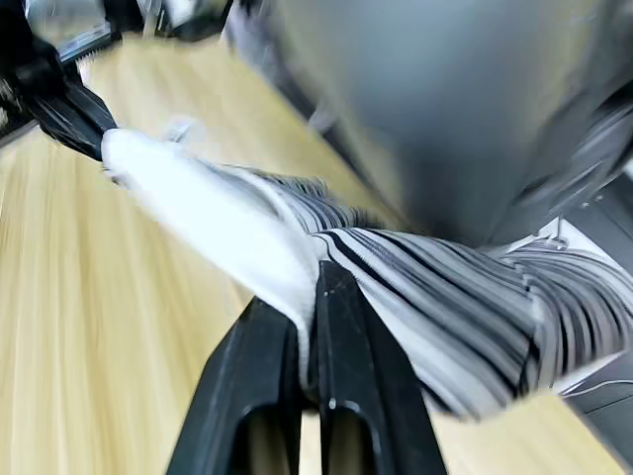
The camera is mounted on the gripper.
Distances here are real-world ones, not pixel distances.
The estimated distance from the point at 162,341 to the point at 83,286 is 26 centimetres.
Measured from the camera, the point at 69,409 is 46 centimetres away.
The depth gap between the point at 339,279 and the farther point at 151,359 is 36 centimetres.
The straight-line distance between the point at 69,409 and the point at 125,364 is 12 centimetres.
